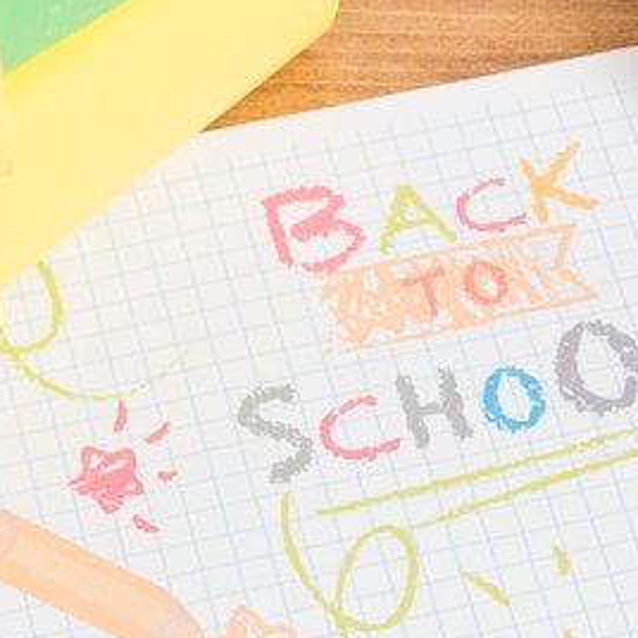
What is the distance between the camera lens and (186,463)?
54cm

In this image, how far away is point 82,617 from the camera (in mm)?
521

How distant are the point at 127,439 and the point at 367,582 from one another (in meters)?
0.07

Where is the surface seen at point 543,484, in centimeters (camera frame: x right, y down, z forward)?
(5, 4, 53)

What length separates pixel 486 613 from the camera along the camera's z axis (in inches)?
20.1

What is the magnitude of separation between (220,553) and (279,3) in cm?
14

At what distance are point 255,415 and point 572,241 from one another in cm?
9

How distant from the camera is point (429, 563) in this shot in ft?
1.70

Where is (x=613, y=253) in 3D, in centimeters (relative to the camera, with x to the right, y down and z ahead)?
(7, -2, 56)

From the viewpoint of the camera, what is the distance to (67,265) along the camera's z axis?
0.57 metres

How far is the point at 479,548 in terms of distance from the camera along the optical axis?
52 cm

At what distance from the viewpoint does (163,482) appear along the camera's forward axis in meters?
0.54

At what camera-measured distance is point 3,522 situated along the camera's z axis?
1.76 feet

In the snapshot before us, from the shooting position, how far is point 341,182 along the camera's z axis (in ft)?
1.88

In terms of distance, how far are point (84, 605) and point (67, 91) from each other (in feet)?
0.40

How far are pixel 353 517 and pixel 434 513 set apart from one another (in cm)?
2

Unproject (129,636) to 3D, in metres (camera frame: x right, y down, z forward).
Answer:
(-0.04, 0.07, 0.52)

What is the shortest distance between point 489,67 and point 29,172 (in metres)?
0.12
